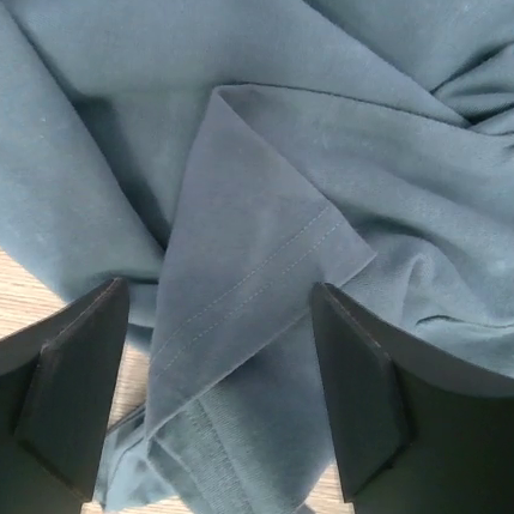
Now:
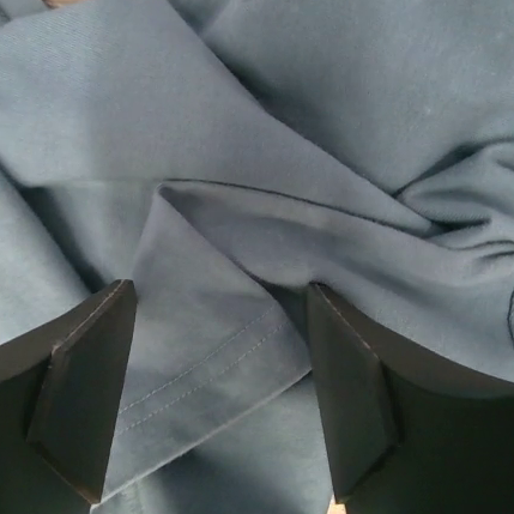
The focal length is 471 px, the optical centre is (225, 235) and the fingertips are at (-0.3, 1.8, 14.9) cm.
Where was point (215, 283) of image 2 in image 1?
[270, 186]
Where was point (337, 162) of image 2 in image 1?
[382, 61]
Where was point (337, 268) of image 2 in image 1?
[382, 164]
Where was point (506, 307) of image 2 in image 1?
out of view
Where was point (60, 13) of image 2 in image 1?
out of view
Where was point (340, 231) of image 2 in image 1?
[387, 127]
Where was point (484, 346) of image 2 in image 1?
out of view
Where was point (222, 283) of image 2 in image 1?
[277, 185]
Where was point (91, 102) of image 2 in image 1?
[154, 2]
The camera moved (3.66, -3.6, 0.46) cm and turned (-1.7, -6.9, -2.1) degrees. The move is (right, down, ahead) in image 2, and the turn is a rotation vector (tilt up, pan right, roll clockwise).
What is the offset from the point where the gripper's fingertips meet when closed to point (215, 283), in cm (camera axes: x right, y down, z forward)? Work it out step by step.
In image 1: (270, 186)
Lens distortion: small
Corrected for the turn = (270, 186) rotated by (1.7, 6.9, 2.1) degrees = (331, 174)
Shift in x = 331 - 215 = 116 px
Pixels from centre = 331 - 225 = 106 px
Depth = (focal length × move right - pixels from centre × move ahead) / shift = (471 × 3.66 - 106 × 0.46) / 116 = (1723.86 - 48.76) / 116 = 1675.1 / 116 = 14.4 cm
Right of the camera = (x - centre x) × depth / focal length = (215 - 225) × 14.4 / 471 = -0.3 cm
Down from the camera = (y - centre y) × depth / focal length = (283 - 235) × 14.4 / 471 = 1.5 cm
From the fingertips = (right, down, depth) - fingertips = (-0.3, 1.5, 14.4) - (-0.3, 1.8, 14.9) = (0.0, -0.3, -0.5) cm
Is that point where the fingertips would close? yes
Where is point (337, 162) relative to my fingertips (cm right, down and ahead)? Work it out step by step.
In image 1: (382, 61)
Lens distortion: small
Corrected for the turn = (382, 61) rotated by (1.7, 6.9, 2.1) degrees = (457, 43)
Shift in x = 457 - 337 = 120 px
Pixels from centre = 457 - 225 = 232 px
Depth = (focal length × move right - pixels from centre × move ahead) / shift = (471 × 3.66 - 232 × 0.46) / 120 = (1723.86 - 106.72) / 120 = 1617.14 / 120 = 13.5 cm
Right of the camera = (x - centre x) × depth / focal length = (337 - 225) × 13.5 / 471 = 3.2 cm
Down from the camera = (y - centre y) × depth / focal length = (162 - 235) × 13.5 / 471 = -2.1 cm
From the fingertips = (right, down, depth) - fingertips = (3.2, -2.1, 13.5) - (-0.3, 1.8, 14.9) = (3.5, -3.9, -1.4) cm
Is that point where the fingertips would close? no
